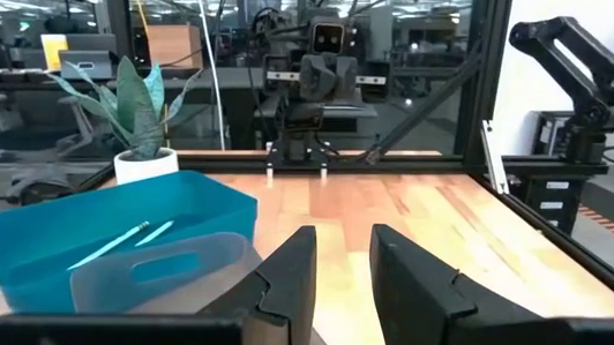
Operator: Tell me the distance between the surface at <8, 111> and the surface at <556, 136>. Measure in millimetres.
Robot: 4344mm
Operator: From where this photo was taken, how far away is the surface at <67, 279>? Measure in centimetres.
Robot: 31.2cm
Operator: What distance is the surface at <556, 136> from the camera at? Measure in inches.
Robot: 119.2in
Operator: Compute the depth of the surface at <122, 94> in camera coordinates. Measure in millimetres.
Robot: 527mm
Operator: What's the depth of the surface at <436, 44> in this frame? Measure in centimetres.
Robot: 317.9cm
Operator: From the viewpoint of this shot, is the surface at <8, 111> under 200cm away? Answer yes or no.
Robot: no
